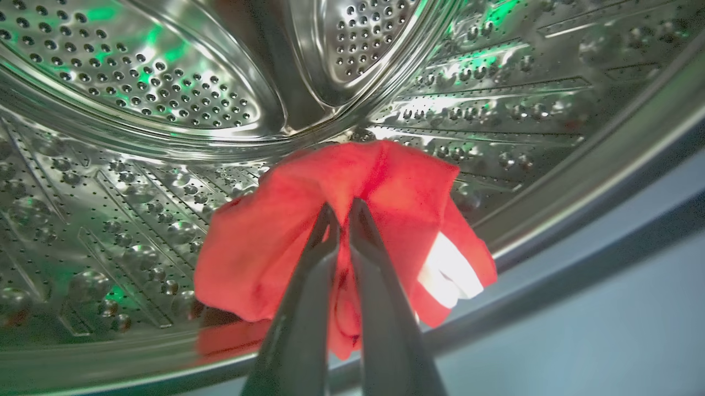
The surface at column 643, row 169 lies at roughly 12 centimetres from the camera.
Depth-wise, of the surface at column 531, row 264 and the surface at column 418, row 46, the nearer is the surface at column 531, row 264.
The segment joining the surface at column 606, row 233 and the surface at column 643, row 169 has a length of 3 centimetres.
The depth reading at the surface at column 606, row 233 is 12 centimetres.
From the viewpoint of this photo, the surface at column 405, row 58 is 36 centimetres away.
